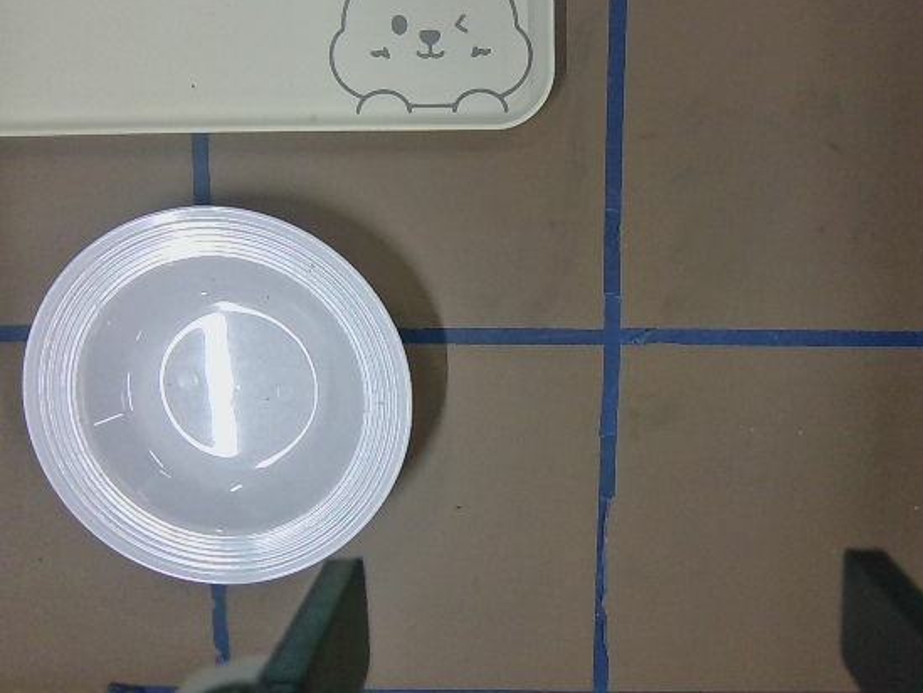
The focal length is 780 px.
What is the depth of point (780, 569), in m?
0.499
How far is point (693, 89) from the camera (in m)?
0.455
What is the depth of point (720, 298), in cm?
47.3
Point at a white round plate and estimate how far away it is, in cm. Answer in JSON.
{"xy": [219, 382], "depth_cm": 47.2}
